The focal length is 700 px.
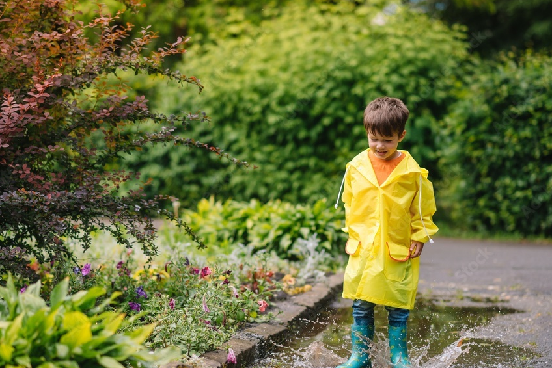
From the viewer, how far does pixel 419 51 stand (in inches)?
396

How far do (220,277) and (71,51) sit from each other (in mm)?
1751

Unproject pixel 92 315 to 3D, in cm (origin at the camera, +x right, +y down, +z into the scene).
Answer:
(-101, 72, 381)

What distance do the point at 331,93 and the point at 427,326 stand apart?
5.64m

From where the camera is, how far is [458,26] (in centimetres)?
1065

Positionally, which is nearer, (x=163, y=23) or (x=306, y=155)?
(x=306, y=155)

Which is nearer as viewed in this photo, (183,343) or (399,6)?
(183,343)

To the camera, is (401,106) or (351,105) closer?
(401,106)

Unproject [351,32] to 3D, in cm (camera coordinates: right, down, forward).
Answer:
(114, -230, 1061)

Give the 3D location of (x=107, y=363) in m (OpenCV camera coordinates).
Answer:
(-0.61, 0.65, 2.50)

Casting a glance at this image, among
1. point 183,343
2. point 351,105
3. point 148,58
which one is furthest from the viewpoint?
point 351,105

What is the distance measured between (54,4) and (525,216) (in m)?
7.33

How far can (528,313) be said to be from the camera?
524 centimetres

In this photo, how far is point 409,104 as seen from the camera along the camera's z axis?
9.84m

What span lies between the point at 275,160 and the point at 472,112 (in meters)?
2.92

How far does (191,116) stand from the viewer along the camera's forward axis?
402 cm

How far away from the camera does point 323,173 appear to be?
10.3 metres

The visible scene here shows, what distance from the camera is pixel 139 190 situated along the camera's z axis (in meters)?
4.16

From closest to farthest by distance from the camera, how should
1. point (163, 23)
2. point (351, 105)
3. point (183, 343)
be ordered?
point (183, 343) < point (351, 105) < point (163, 23)

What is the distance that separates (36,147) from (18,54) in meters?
0.51

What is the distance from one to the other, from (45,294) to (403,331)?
2.14 metres

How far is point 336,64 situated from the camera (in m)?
10.0

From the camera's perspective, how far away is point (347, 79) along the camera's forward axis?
33.1ft
